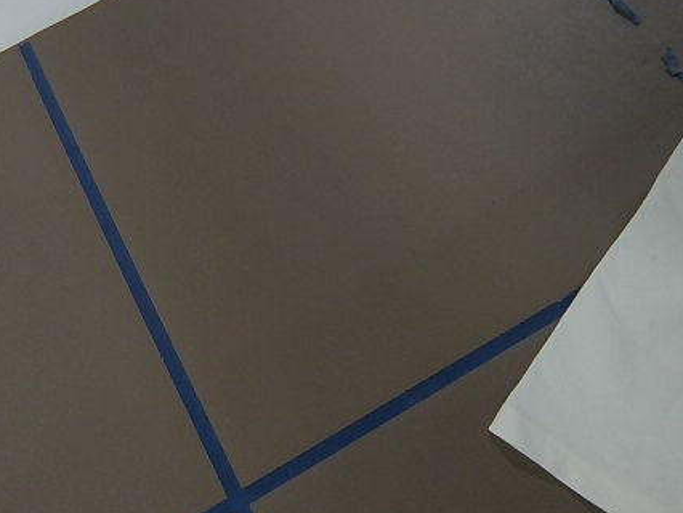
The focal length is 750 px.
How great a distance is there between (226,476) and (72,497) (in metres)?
0.101

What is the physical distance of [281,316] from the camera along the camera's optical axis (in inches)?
20.06

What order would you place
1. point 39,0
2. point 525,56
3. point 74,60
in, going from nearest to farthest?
point 525,56 → point 74,60 → point 39,0

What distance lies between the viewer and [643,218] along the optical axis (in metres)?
0.506

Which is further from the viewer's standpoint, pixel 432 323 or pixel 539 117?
pixel 539 117

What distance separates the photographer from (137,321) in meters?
0.520

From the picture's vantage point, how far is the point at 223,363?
502mm

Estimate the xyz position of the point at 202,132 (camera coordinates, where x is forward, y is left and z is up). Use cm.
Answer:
(57.5, 10.8, 9.7)

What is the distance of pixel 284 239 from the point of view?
53.2 cm

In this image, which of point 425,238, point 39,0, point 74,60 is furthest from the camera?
point 39,0

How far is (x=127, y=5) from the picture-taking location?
63.5 centimetres

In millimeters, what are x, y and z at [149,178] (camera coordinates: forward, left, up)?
(564, 146, 59)

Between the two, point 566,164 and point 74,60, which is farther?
point 74,60

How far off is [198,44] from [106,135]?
0.108 m

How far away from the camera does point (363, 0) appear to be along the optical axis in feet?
1.991

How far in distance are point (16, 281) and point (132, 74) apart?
0.191 metres

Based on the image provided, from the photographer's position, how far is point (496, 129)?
0.546 m

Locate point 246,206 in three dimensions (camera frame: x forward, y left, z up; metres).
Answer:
(0.545, 0.070, 0.037)

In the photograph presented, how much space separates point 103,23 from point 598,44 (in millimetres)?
408

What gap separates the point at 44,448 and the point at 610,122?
450 millimetres

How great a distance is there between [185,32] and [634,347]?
0.422 m

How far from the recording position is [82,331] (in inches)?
20.56

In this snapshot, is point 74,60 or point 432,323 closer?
point 432,323
